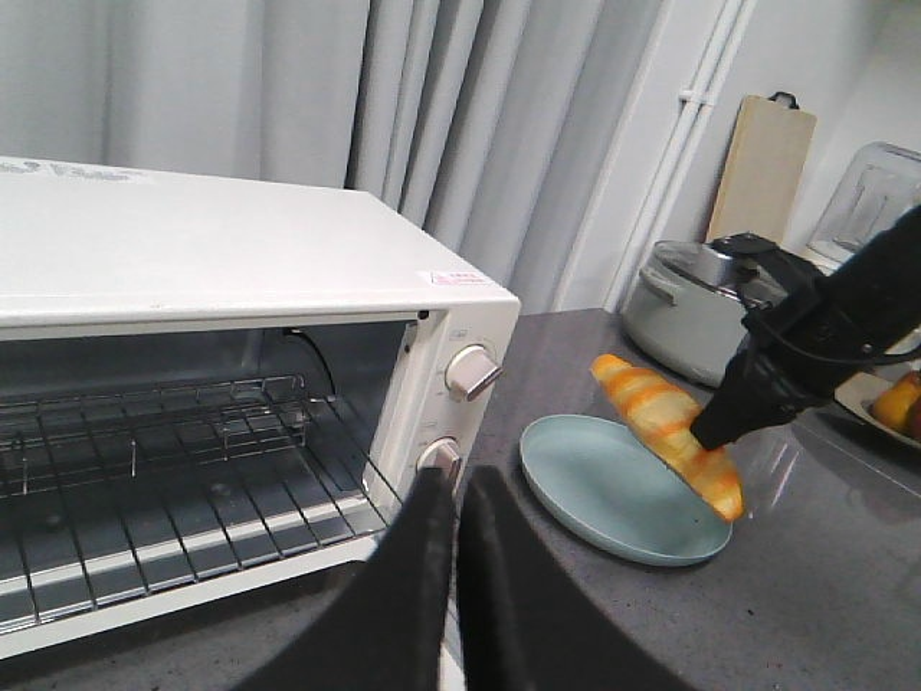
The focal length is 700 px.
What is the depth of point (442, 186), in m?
0.801
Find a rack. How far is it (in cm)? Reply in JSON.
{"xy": [138, 493], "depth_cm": 46.1}
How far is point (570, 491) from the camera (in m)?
0.609
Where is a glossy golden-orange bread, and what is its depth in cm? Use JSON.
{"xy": [659, 411], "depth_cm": 52.5}
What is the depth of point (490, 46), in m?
0.741
